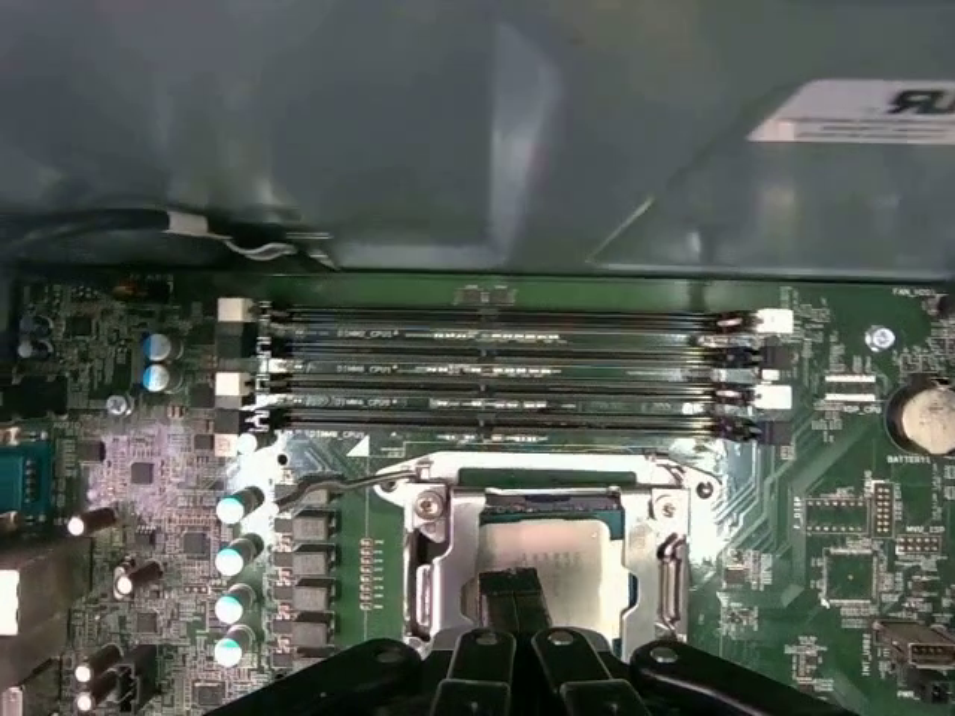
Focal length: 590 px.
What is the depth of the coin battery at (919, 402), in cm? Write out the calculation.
Physical span ≈ 2.3 cm
Opposite edges: (919, 375), (919, 452)
Apparent span = 452 − 375 = 77 px
Depth = focal length × physical span / apparent span = 590 × 2.3 / 77 = 17.6 cm
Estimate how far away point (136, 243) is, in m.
0.15
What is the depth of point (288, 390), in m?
0.17
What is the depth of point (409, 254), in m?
0.16
